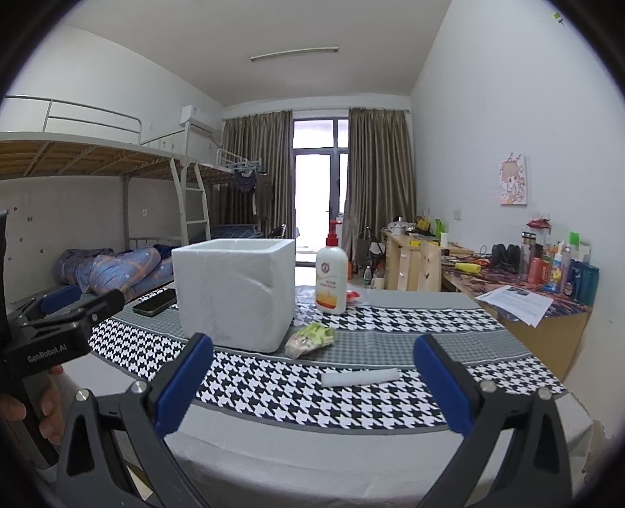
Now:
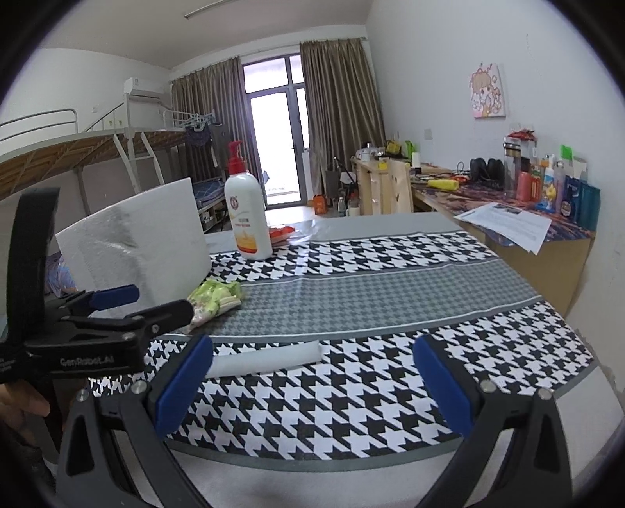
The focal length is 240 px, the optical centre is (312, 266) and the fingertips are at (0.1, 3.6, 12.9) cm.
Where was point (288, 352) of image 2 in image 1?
[378, 373]
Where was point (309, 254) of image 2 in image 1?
[372, 315]
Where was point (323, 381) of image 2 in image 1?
[401, 390]
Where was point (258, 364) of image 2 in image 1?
[359, 380]
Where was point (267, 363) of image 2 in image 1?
[365, 379]
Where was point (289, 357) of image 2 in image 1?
[379, 376]
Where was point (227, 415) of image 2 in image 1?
[345, 408]
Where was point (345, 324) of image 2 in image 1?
[408, 362]
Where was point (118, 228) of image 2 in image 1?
[264, 270]
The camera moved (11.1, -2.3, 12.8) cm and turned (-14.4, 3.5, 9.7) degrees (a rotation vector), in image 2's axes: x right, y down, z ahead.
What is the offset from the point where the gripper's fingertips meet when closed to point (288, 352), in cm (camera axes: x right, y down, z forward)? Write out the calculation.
In image 1: (378, 373)
Lens distortion: too large to triangulate
Estimated depth ≈ 19.9 cm
Right of the camera ≈ -2.1 cm
Down from the camera ≈ 7.5 cm
From the fingertips = (right, down, depth) - fingertips = (-2.1, 7.5, 19.9) - (0.1, 3.6, 12.9) = (-2.2, 3.9, 7.0) cm
If I closed now, would that point be between the fingertips? no
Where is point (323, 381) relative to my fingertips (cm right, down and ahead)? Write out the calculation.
In image 1: (401, 390)
Lens distortion: too large to triangulate
Estimated depth ≈ 17.8 cm
Right of the camera ≈ 0.8 cm
Down from the camera ≈ 9.3 cm
From the fingertips = (right, down, depth) - fingertips = (0.8, 9.3, 17.8) - (0.1, 3.6, 12.9) = (0.7, 5.7, 4.9) cm
If I closed now, would that point be between the fingertips? no
